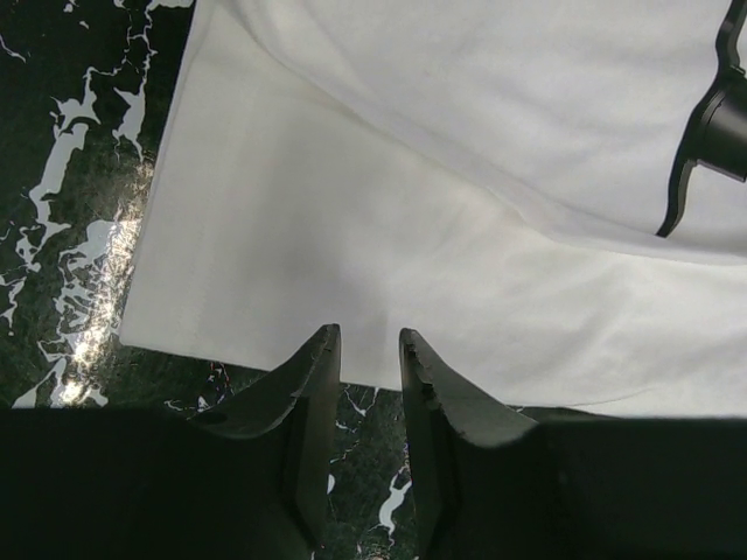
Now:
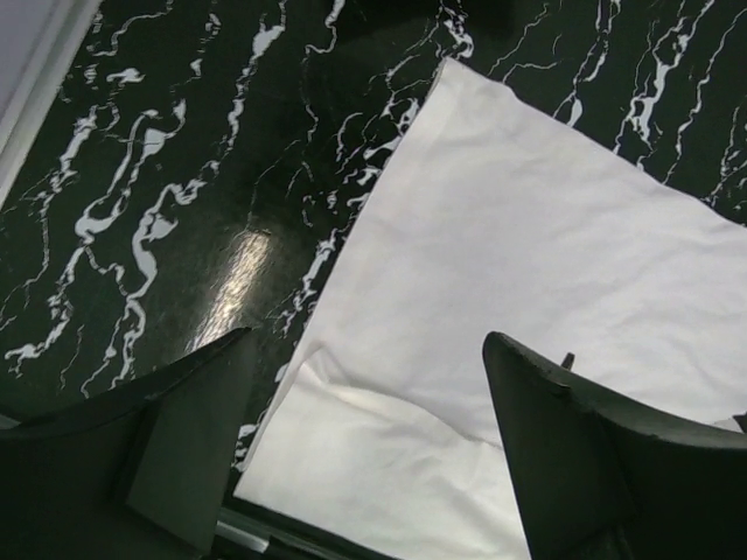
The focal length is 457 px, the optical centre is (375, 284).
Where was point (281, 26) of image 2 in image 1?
out of view
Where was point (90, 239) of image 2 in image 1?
out of view
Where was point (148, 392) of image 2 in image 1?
on the gripper
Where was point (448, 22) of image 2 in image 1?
out of view
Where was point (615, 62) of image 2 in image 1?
out of view
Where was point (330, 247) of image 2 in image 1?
[89, 116]
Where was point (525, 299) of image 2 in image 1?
[520, 210]
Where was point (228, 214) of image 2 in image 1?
out of view
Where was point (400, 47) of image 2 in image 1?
out of view
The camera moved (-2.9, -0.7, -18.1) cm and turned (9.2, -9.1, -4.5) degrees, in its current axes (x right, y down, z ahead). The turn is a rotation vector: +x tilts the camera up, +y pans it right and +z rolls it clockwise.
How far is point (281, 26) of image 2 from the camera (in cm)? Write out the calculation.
Match in image 1: out of view, so can't triangulate
Estimated depth: about 32.8 cm
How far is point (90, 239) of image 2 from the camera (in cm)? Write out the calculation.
Match in image 1: out of view, so can't triangulate
Estimated depth: about 32.3 cm
